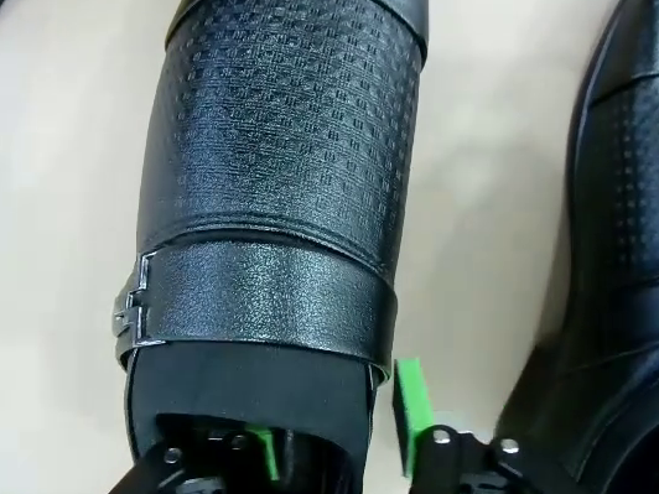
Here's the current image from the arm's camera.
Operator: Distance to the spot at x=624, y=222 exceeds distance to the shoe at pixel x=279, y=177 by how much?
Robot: Around 44 mm
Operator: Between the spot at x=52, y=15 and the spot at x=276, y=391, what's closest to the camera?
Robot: The spot at x=276, y=391
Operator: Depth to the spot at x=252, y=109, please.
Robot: Around 98 mm
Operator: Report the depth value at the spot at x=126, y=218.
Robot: Around 170 mm
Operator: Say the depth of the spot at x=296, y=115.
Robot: Around 98 mm
